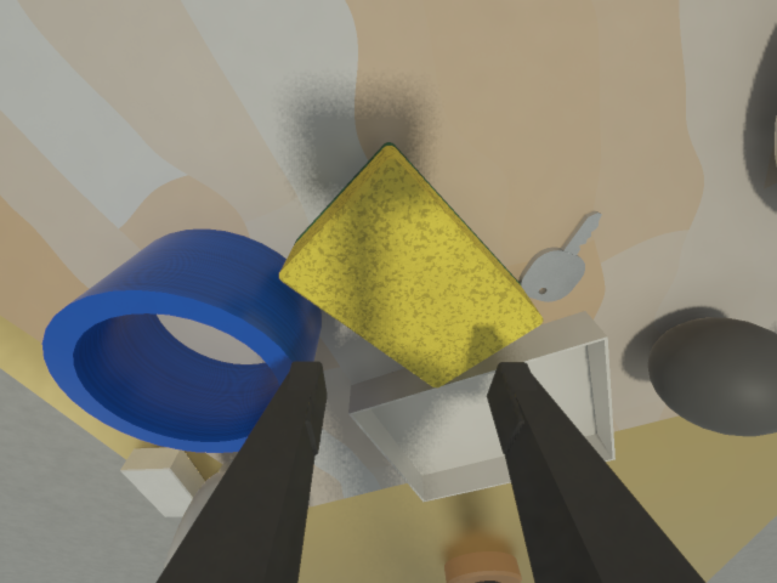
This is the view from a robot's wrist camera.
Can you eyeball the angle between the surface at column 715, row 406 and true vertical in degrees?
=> 41 degrees
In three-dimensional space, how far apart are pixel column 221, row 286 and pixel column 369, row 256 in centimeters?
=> 5.3 centimeters
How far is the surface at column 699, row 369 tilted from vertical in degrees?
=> 14 degrees
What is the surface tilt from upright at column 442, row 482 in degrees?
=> 0 degrees
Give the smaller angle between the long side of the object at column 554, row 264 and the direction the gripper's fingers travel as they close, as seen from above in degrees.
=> 72 degrees
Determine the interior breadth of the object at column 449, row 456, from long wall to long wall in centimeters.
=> 12.2 centimeters
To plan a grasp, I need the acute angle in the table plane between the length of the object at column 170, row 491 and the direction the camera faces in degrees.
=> 1 degree
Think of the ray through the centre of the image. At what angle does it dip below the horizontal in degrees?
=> 56 degrees
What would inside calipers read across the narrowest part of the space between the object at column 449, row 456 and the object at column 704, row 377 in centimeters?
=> 2.0 centimeters
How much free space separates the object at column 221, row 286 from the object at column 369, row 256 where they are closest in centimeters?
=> 0.9 centimeters
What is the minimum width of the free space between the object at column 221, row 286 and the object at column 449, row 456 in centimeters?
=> 3.6 centimeters
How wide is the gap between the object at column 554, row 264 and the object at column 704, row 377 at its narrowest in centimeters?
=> 5.7 centimeters
